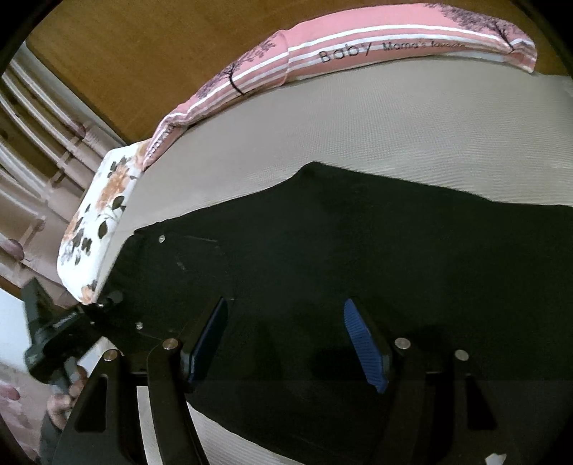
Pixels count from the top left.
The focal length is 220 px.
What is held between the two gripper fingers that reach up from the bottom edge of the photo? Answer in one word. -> Nothing
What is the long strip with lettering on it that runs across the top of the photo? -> A printed fabric sash
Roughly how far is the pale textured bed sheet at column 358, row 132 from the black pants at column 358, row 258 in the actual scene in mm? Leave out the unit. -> 154
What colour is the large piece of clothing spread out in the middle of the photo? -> The large piece of clothing is black.
